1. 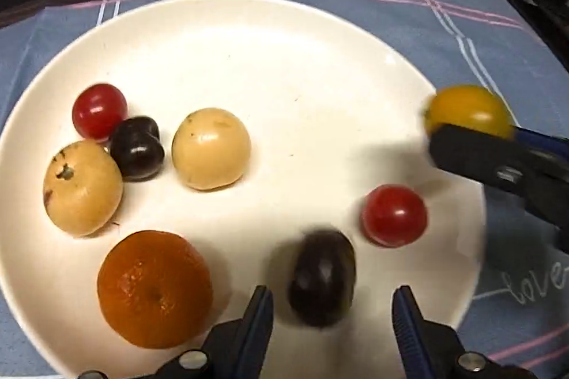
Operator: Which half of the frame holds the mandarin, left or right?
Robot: left
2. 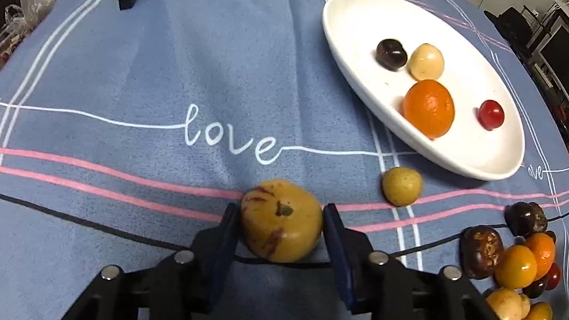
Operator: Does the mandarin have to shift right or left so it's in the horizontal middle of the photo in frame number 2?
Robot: left
